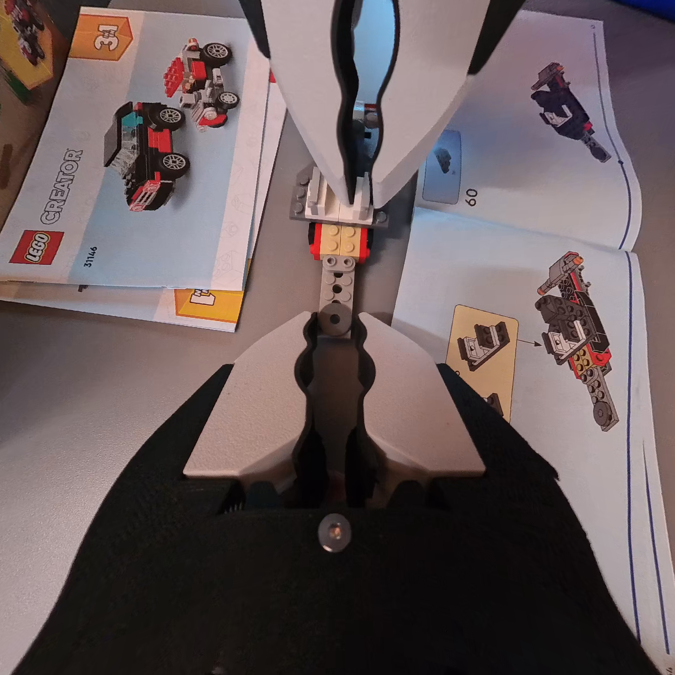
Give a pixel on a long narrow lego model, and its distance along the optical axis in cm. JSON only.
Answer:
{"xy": [338, 255], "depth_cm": 13.9}

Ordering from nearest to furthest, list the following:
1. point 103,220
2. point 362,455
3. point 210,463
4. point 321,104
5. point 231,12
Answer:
point 210,463 < point 321,104 < point 362,455 < point 103,220 < point 231,12

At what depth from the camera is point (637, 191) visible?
0.552ft

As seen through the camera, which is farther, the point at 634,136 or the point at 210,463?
the point at 634,136

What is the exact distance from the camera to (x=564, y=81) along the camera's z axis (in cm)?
19.1

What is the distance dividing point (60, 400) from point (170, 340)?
54mm

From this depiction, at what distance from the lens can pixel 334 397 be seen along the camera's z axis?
13.6cm

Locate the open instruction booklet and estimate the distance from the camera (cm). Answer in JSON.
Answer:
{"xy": [529, 347], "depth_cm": 14.5}

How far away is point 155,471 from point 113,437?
0.09 meters

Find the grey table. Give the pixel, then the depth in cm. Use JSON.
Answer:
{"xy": [91, 383], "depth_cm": 13.3}

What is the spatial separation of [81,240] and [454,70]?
18.2cm

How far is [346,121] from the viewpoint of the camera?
10.4cm

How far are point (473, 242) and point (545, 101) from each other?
12.2cm

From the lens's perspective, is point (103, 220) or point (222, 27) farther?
point (222, 27)

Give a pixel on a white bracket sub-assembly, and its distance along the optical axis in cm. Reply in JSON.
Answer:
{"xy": [338, 203], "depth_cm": 13.4}

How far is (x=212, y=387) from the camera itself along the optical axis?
8.6 centimetres

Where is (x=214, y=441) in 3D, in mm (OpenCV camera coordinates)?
(-30, 25, 69)

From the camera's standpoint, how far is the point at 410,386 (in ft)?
0.28

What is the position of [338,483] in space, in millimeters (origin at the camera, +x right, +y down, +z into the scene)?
(0, 65, 126)

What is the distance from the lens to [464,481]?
61mm

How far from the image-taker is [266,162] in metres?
0.17
